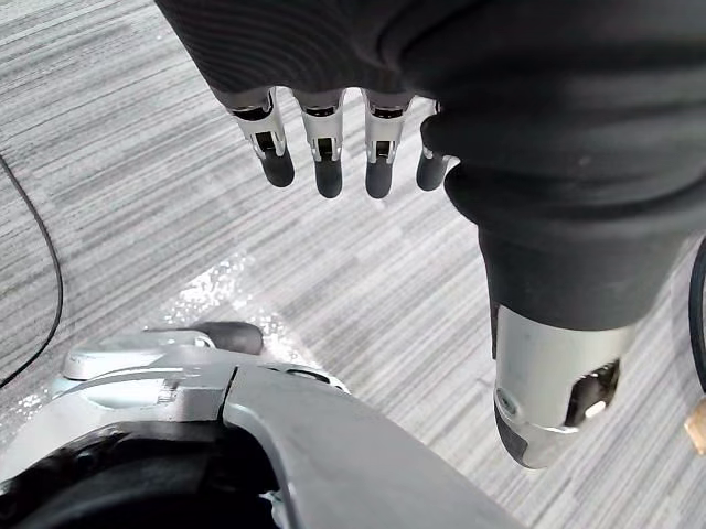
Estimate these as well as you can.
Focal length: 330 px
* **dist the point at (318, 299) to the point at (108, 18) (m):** 0.601
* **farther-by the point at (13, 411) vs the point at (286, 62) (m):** 0.379
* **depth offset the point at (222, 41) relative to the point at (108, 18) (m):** -0.488
